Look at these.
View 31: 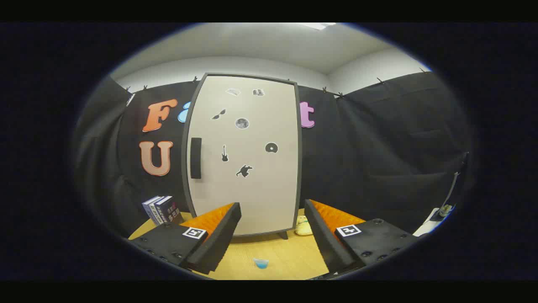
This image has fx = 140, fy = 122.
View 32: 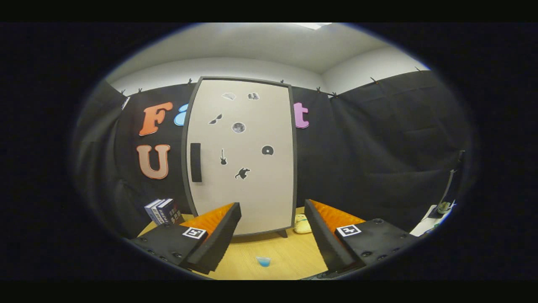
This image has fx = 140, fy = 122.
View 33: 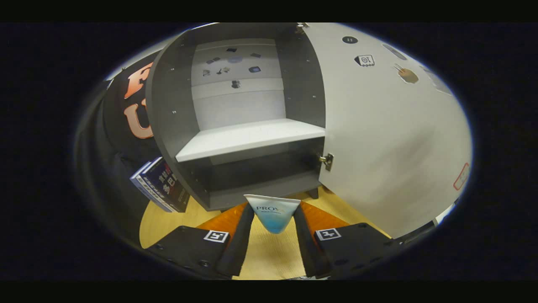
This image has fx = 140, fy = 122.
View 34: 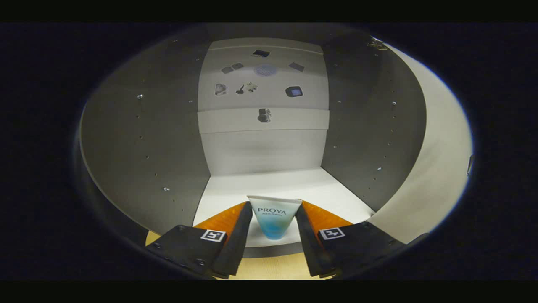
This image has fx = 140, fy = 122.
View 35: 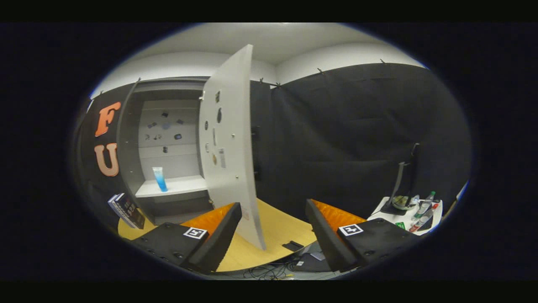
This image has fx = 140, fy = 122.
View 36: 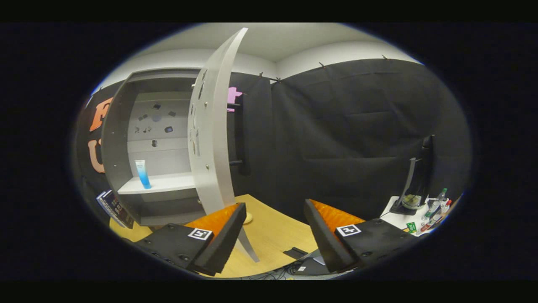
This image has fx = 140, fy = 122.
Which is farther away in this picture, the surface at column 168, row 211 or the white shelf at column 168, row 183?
the surface at column 168, row 211
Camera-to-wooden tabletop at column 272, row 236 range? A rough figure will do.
0.50 m
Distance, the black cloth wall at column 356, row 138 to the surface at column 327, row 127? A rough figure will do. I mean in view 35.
0.27 m
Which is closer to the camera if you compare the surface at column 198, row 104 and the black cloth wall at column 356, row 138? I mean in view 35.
the surface at column 198, row 104
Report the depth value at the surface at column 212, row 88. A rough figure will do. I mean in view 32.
0.40 m
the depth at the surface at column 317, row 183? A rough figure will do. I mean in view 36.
1.08 m
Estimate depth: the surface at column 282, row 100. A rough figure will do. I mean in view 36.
1.19 m
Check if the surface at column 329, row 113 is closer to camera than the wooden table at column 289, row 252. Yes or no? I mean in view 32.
no
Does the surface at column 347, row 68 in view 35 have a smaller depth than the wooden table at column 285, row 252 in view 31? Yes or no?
no
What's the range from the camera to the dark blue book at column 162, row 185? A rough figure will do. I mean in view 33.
0.36 m
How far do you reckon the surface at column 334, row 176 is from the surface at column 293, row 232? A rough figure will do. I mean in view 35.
0.67 m
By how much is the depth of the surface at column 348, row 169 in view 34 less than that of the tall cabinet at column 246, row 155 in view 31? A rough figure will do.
0.10 m
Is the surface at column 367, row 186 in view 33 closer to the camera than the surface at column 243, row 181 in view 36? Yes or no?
yes
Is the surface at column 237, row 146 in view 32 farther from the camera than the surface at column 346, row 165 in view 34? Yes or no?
yes
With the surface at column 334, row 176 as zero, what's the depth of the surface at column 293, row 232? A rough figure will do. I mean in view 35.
-0.48 m
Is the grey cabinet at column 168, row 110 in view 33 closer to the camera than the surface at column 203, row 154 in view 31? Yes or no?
yes
